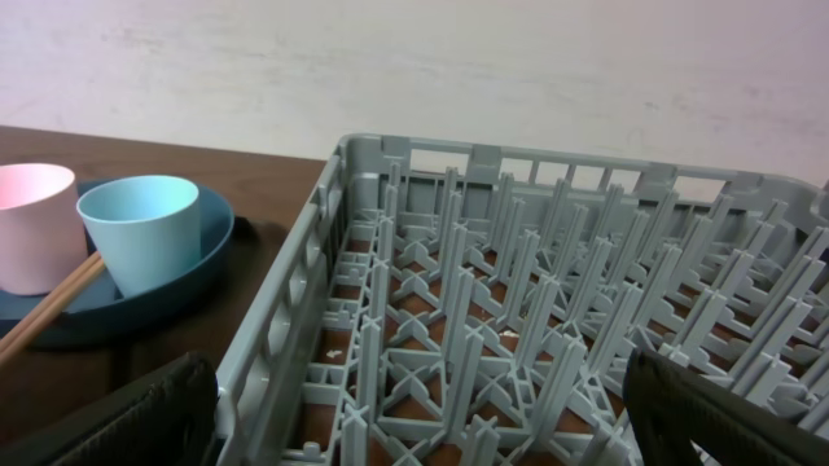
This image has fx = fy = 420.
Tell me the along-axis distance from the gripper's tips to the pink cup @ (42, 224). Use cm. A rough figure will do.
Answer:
roughly 19 cm
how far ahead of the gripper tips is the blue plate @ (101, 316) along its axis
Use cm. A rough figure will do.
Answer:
roughly 15 cm
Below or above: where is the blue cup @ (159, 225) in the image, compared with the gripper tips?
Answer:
above
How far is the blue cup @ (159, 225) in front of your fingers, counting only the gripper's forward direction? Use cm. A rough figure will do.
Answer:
roughly 18 cm
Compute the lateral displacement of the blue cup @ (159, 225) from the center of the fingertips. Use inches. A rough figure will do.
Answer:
left 7 in
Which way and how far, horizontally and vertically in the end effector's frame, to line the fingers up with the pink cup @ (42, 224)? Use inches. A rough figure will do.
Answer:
left 10 in / down 2 in
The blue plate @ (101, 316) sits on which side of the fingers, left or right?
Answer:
left
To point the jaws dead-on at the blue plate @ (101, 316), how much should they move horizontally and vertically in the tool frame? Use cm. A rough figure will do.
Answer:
left 20 cm / down 9 cm
